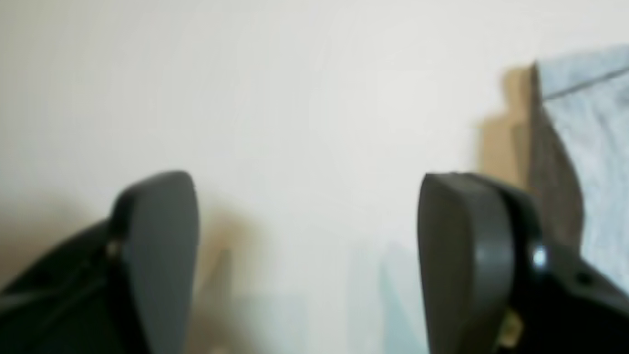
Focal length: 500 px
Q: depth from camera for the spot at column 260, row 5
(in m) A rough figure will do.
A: 0.25
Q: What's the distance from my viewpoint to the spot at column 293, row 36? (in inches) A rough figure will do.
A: 9
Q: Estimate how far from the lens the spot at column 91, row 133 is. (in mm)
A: 292
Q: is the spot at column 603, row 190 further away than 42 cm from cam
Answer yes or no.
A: No
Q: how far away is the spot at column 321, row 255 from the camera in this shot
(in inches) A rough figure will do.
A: 9
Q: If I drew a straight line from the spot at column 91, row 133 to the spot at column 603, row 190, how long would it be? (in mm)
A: 262
